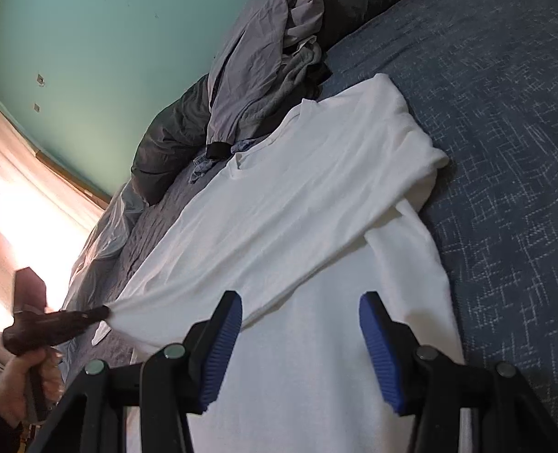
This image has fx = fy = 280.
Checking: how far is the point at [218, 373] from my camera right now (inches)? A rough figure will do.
3 in.

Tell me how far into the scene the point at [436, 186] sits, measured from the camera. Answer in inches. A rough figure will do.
7 in.

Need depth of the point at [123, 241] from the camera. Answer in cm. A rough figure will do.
117 cm.

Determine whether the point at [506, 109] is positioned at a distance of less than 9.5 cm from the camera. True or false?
False.

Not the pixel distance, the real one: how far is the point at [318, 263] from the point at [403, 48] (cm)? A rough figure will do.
34 cm.

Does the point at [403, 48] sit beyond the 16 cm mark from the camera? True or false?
True.

